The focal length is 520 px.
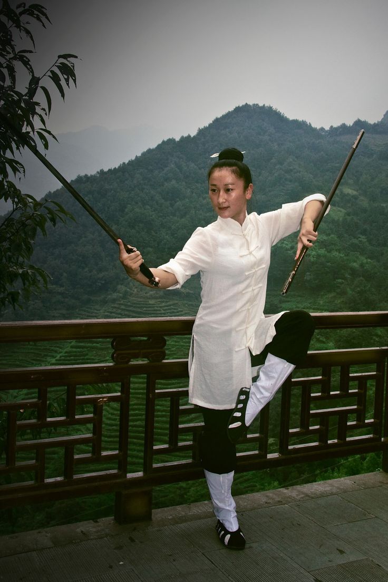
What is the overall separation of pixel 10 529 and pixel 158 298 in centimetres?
402

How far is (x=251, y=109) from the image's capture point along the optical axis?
9.02m

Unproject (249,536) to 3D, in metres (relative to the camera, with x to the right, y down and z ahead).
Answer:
(0.20, 0.87, 1.85)

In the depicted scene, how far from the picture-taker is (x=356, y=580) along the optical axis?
1.60 metres

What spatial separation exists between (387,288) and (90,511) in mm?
7149

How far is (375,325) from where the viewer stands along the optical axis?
2.40 m

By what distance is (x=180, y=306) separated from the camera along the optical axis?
8531 millimetres

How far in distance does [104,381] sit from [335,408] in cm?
111

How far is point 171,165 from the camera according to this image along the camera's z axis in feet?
29.7

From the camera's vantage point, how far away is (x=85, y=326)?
1.76 m

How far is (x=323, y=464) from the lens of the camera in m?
9.81

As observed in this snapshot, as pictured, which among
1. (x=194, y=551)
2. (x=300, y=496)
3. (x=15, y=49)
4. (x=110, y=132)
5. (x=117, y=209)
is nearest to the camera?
(x=194, y=551)

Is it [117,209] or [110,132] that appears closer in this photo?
[110,132]

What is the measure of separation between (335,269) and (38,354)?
6.46 m

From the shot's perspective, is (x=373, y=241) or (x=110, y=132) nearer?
(x=110, y=132)

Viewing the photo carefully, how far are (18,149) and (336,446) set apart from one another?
2.05 metres

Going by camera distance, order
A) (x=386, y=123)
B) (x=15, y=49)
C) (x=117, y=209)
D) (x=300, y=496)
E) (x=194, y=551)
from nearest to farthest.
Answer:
(x=194, y=551)
(x=300, y=496)
(x=15, y=49)
(x=117, y=209)
(x=386, y=123)

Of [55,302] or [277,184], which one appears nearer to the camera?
[55,302]

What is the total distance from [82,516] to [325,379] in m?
6.34

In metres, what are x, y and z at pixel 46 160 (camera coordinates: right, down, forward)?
(-0.36, -0.32, 1.26)

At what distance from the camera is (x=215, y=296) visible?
175 centimetres

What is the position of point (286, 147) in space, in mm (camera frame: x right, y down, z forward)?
(1798, -2792, 10125)

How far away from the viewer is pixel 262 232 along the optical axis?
187 cm
